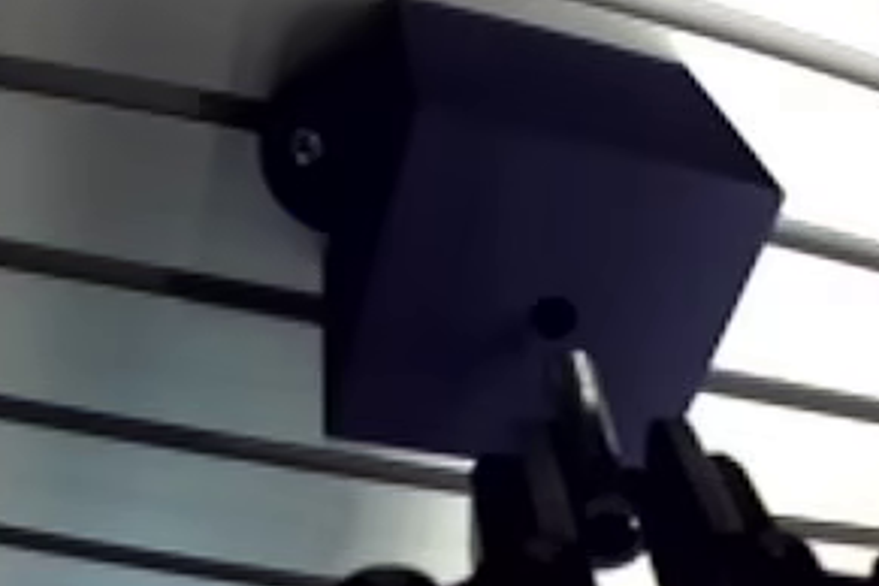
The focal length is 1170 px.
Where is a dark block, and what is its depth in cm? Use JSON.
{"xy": [484, 167], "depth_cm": 20.6}
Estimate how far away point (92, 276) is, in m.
0.29
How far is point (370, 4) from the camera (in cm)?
25.8
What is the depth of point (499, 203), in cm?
21.0
